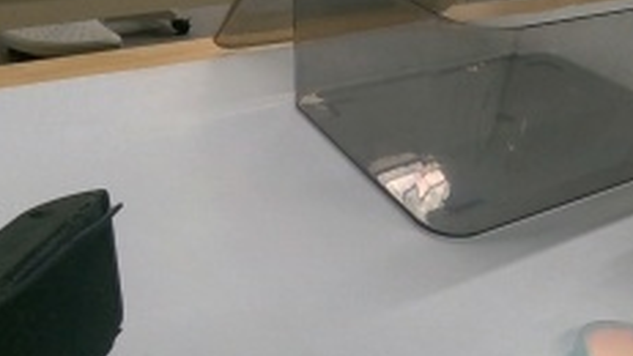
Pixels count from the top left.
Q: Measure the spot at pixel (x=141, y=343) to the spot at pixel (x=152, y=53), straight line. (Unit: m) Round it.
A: 0.33
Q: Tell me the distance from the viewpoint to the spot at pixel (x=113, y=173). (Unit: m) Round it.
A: 0.30
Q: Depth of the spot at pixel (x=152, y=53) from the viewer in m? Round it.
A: 0.49
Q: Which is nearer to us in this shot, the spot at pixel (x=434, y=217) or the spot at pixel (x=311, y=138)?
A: spot at pixel (x=434, y=217)
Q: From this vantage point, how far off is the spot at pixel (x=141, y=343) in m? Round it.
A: 0.21
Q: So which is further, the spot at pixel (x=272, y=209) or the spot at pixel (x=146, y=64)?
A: spot at pixel (x=146, y=64)
